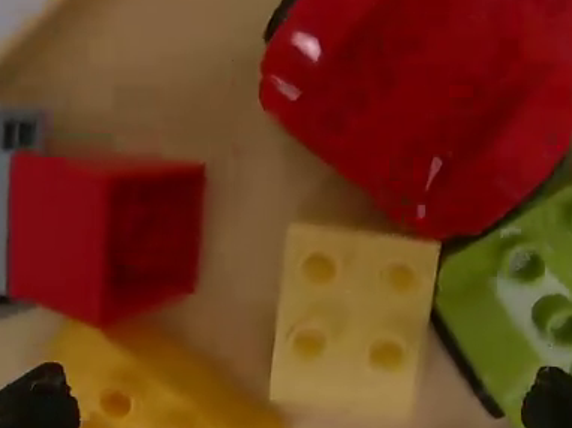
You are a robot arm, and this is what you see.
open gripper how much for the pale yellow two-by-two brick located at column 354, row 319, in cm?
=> 3.2 centimeters
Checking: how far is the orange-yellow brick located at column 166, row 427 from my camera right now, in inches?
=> 5.3 inches
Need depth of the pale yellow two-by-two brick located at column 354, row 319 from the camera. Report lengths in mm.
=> 128 millimeters
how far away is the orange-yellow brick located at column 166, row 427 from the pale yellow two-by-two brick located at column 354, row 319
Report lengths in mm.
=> 50 millimeters
